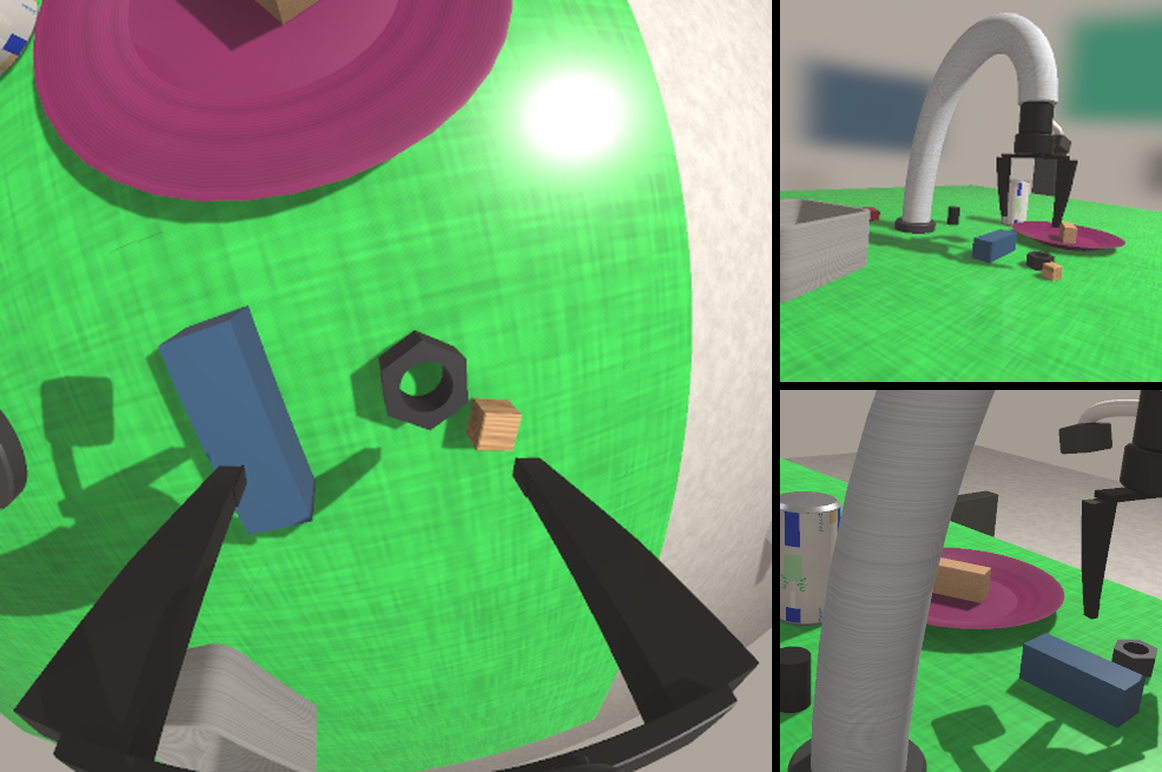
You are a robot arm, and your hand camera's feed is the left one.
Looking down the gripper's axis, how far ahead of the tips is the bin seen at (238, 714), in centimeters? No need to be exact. 1 cm
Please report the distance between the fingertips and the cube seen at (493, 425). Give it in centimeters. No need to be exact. 8 cm
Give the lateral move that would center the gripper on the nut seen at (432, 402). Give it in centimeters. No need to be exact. 3 cm right
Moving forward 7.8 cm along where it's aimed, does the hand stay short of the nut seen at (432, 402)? no
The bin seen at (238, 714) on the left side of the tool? yes
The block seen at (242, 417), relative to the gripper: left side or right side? left
